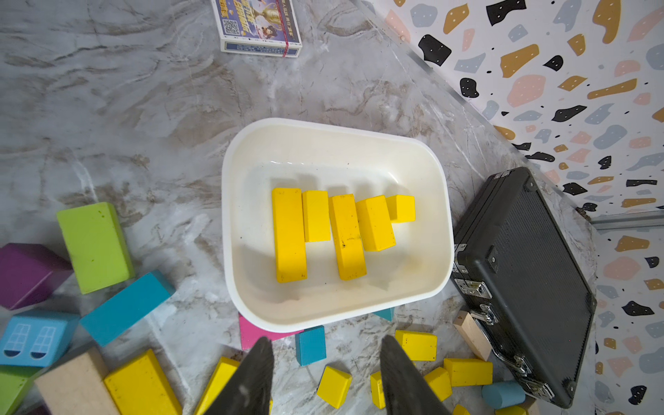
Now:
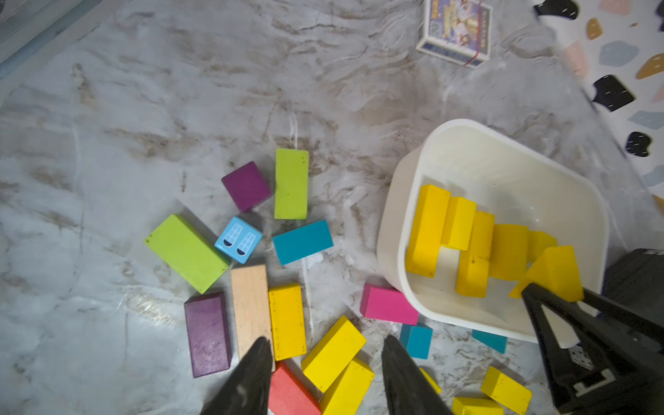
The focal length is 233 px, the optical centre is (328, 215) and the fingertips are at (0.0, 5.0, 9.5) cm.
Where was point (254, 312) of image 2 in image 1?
[89, 412]
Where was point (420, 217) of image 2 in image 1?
[274, 224]
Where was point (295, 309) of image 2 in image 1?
[148, 382]
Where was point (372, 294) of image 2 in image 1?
[245, 324]
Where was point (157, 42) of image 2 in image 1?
out of view
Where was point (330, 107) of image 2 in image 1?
[130, 140]
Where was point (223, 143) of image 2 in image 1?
out of view
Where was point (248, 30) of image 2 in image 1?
out of view
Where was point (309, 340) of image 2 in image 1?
[186, 403]
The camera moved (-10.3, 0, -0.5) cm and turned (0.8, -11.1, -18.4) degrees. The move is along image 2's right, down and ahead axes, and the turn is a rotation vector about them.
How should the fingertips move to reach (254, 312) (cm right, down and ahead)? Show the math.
Match in image 1: (89, 412)
Lens distortion: small
Without the rotation = (89, 412) rotated by (-0.8, 11.1, 18.4) degrees = (126, 318)
Shift in x = 126 - 254 = -128 px
Pixels from centre = 126 - 328 = -202 px
Depth = (focal length * move right - pixels from centre * move ahead) / shift = (233 * (-10.3) - (-202) * (-0.5)) / (-128) = (-2399.9 - 101) / (-128) = -2500.9 / (-128) = 19.5 cm
Right of the camera ~ -6.1 cm
Down from the camera ~ 7.5 cm
Offset = (right, down, depth) - fingertips = (-6.1, 7.5, 19.5) - (0.0, 5.0, 9.5) = (-6.1, 2.5, 10.0) cm
Would closing now pinch that exact spot? no
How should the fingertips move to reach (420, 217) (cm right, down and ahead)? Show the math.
Match in image 1: (274, 224)
Lens distortion: small
Without the rotation = (274, 224) rotated by (-0.8, 11.1, 18.4) degrees = (319, 217)
Shift in x = 319 - 420 = -101 px
Pixels from centre = 319 - 328 = -9 px
Depth = (focal length * move right - pixels from centre * move ahead) / shift = (233 * (-10.3) - (-9) * (-0.5)) / (-101) = (-2399.9 - 4.5) / (-101) = -2404.4 / (-101) = 23.8 cm
Right of the camera = (x - centre x) * depth / focal length = (420 - 328) * 23.8 / 233 = 9.4 cm
Down from the camera = (y - centre y) * depth / focal length = (217 - 215) * 23.8 / 233 = 0.2 cm
Offset = (right, down, depth) - fingertips = (9.4, 0.2, 23.8) - (0.0, 5.0, 9.5) = (9.4, -4.8, 14.3) cm
Would closing now pinch that exact spot? no
